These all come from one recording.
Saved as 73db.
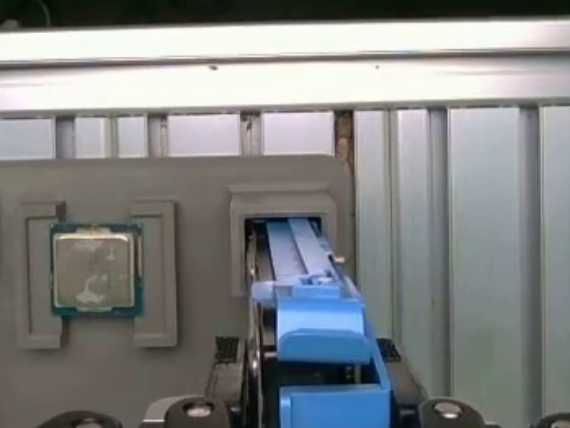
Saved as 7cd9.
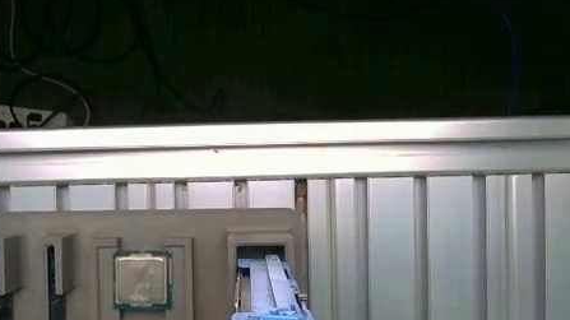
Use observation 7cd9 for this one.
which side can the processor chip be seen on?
left
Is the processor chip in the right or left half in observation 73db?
left
